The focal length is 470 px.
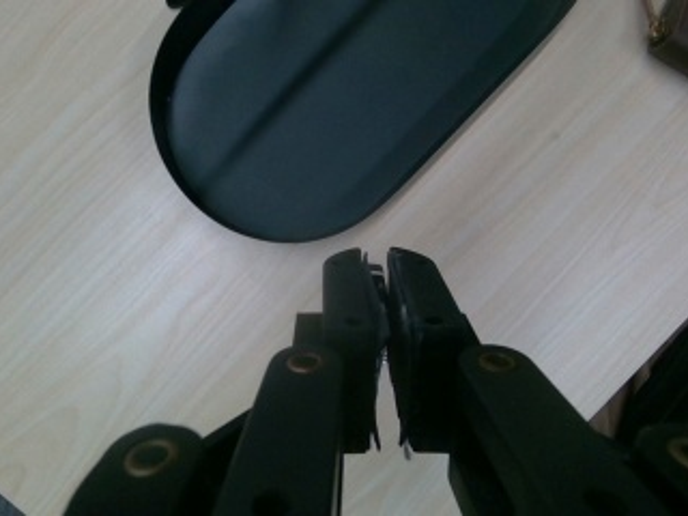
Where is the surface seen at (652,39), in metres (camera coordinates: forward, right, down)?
(0.292, 0.191, -0.135)

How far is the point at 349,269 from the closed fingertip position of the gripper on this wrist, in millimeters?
7

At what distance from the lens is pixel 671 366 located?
0.362 m

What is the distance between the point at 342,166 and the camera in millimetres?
289

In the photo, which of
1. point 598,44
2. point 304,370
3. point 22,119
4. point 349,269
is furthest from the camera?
point 598,44

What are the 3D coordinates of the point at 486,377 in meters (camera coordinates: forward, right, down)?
(0.070, 0.021, 0.018)

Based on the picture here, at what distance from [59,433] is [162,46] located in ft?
0.794

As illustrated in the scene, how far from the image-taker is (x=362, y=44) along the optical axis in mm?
283

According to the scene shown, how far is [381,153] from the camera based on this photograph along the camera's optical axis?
0.953ft

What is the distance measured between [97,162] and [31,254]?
7.0 centimetres

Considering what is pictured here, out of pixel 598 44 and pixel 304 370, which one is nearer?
pixel 304 370

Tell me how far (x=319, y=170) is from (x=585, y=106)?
0.573 ft

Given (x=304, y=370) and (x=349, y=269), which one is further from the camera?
(x=349, y=269)

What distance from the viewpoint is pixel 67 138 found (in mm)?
275

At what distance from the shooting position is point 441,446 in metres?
0.084

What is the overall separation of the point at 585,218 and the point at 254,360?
9.10 inches

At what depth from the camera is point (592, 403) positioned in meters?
0.313

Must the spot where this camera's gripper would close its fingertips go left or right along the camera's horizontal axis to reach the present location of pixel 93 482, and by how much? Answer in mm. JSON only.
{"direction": "left", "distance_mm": 34}

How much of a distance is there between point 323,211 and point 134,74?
0.460ft

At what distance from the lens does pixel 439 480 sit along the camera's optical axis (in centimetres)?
30.9

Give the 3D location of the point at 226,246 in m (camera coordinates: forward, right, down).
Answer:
(0.287, -0.073, -0.007)

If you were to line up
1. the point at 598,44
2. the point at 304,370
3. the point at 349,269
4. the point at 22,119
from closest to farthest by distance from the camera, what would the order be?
the point at 304,370 < the point at 349,269 < the point at 22,119 < the point at 598,44

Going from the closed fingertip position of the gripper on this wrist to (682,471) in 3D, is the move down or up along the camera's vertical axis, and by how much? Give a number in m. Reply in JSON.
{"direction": "down", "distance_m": 0.017}

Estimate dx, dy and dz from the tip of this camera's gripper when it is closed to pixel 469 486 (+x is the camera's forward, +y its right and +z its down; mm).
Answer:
(-41, 13, 28)

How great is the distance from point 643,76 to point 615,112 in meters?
0.029

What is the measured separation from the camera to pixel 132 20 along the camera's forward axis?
274mm

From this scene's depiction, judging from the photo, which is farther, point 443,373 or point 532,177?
point 532,177
